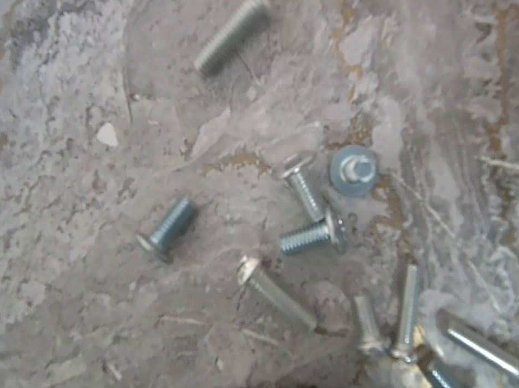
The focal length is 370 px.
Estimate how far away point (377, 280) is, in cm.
9.0
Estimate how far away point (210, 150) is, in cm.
9.1
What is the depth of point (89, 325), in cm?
9.5
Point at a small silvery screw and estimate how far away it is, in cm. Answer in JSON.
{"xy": [157, 243], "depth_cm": 9.1}
